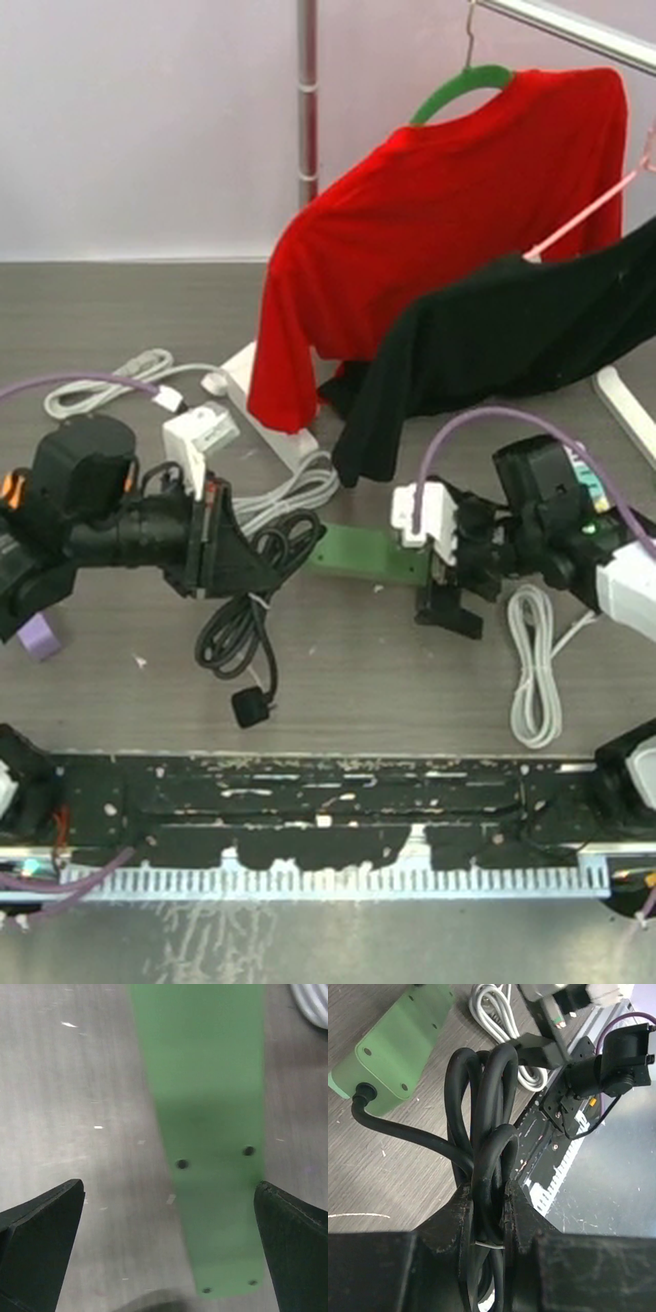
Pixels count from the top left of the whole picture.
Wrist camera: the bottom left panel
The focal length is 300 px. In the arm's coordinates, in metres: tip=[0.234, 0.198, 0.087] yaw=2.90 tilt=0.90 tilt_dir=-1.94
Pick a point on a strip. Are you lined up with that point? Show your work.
Strip: at (207, 1120)
Going straight down, the gripper lands at: (152, 1177)
Gap right in the image ≈ 0.015 m
Gap up in the image ≈ 0.031 m
Image right, in the arm's axes = (cos(yaw), sin(yaw)) = (cos(2.90), sin(2.90)) = (-0.971, 0.239)
Image up, in the arm's axes = (-sin(yaw), cos(yaw)) = (-0.239, -0.971)
Move = gap right × image right + gap up × image up = 0.015 × (-0.971, 0.239) + 0.031 × (-0.239, -0.971) = (-0.022, -0.027) m
New position = tip + move = (0.234, 0.198) + (-0.022, -0.027) = (0.212, 0.171) m
Distance to move = √((-0.022)² + (-0.027)²) = 0.035 m
Lined up (within 0.02 m)? 0.035 ≥ 0.02, so no
